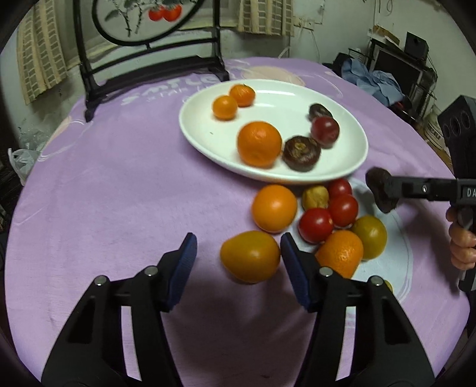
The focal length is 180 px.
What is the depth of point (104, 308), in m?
0.04
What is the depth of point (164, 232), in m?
0.15
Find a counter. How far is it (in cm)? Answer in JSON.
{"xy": [119, 193], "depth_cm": 16.7}
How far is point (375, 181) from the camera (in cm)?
13.3
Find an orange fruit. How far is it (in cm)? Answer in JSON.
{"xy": [250, 256], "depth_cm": 10.7}
